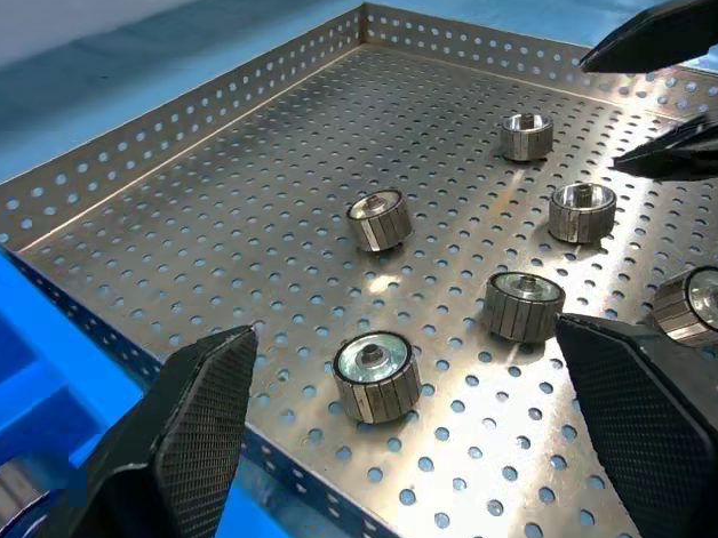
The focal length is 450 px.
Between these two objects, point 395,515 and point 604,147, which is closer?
point 395,515

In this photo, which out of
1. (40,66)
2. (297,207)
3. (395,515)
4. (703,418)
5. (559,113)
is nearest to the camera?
(703,418)

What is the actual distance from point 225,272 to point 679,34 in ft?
0.832

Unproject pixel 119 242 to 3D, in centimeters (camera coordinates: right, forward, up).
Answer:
(-14.9, 28.0, 1.6)

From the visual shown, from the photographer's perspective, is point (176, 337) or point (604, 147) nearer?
point (176, 337)

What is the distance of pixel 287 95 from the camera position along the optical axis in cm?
40.4

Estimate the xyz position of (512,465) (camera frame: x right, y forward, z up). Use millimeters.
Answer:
(61, 175, -78)

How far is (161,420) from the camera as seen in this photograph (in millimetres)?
66

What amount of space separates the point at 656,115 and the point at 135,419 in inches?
16.76

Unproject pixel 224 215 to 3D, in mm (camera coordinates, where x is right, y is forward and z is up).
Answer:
(-87, 294, 35)

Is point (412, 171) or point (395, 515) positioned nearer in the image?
point (395, 515)

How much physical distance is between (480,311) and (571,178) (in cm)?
14.2

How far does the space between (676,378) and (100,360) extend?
15.5 centimetres

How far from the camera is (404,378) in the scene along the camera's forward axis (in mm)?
185

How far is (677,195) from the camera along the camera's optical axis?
28.7 cm

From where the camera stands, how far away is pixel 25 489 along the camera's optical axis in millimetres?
141

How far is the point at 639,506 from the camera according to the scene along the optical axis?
7.3cm

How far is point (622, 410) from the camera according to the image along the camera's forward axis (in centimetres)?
7.7

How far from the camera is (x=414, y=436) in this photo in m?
0.186

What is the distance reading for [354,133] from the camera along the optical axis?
0.356m

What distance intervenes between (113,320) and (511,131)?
27.6 centimetres

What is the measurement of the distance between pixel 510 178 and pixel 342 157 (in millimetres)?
121

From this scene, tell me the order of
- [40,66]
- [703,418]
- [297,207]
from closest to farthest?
[703,418], [297,207], [40,66]
